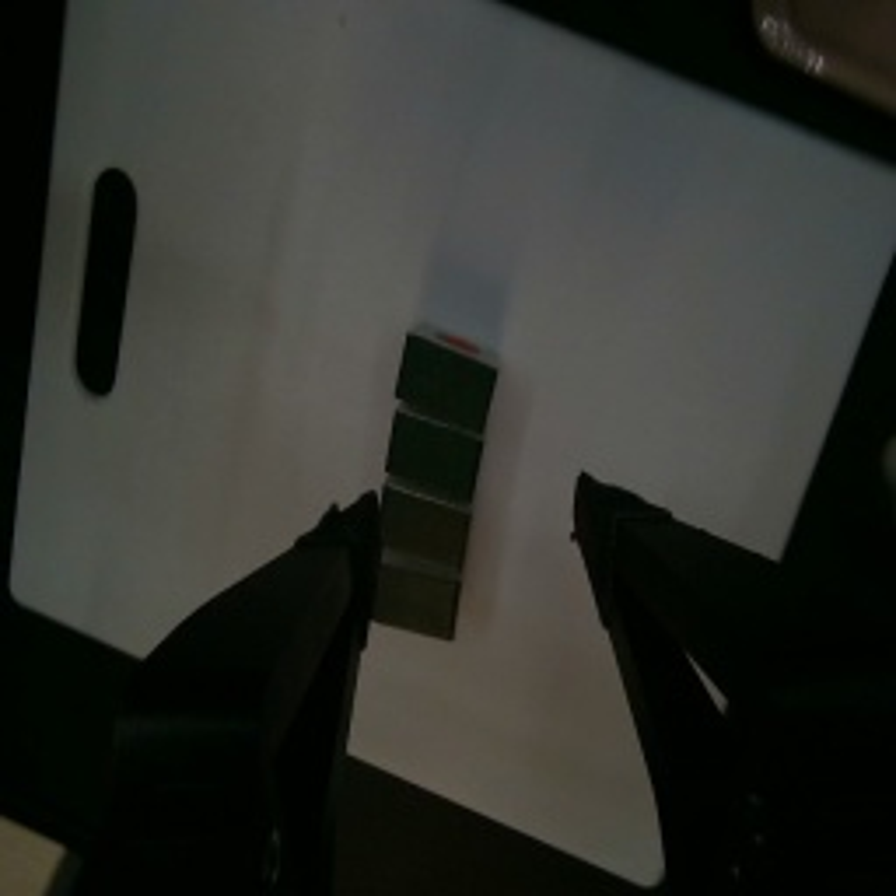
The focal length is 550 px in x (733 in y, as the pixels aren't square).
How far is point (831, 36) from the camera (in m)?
0.201
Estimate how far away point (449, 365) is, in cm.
19.9
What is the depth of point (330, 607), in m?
0.101
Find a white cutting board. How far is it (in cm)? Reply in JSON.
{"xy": [673, 285], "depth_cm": 21.9}
